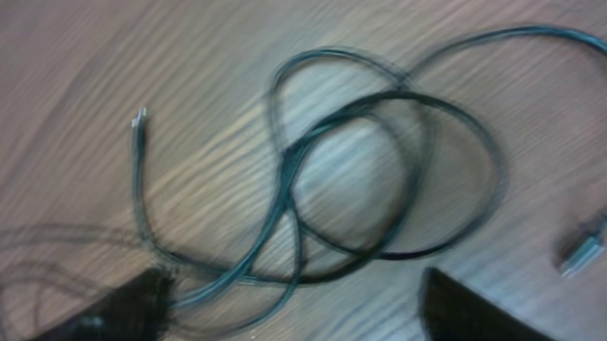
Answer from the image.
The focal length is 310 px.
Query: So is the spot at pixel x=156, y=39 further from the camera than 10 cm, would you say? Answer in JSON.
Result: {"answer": true}
